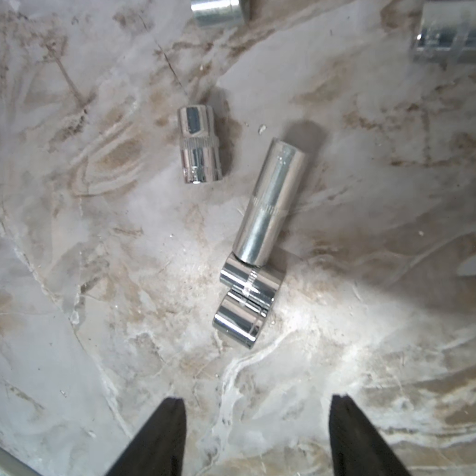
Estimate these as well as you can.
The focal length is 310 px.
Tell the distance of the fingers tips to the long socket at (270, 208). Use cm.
The long socket at (270, 208) sits 6.9 cm from the gripper's fingertips.

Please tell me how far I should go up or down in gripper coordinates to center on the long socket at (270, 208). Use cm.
In the end effector's frame, the vertical correction needed to align with the long socket at (270, 208) is 4.1 cm up.

